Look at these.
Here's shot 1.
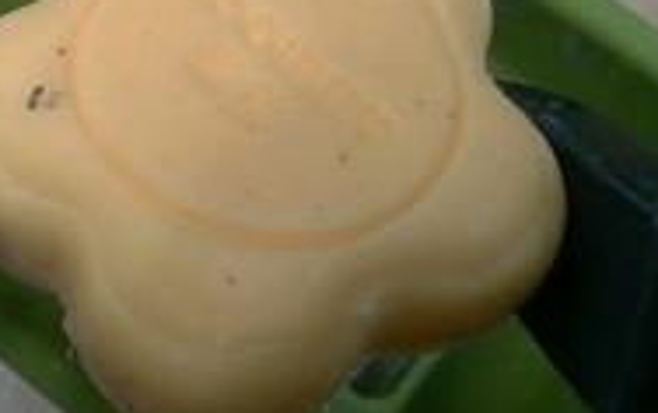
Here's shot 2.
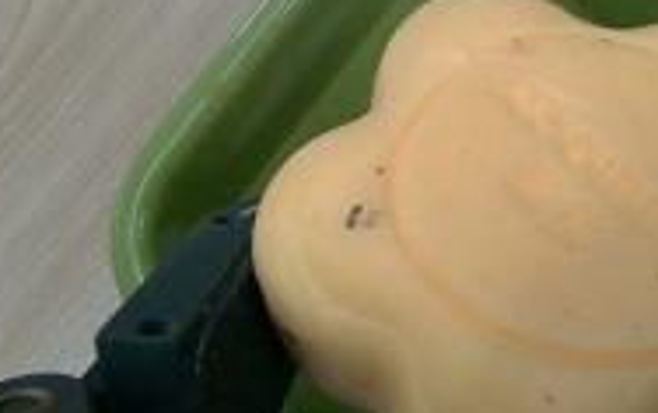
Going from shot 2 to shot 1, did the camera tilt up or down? down
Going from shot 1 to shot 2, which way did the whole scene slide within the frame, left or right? right
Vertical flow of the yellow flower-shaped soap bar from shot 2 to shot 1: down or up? up
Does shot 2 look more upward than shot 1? yes
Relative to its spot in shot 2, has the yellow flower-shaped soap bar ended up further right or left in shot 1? left
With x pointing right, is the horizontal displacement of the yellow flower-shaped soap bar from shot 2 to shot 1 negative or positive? negative
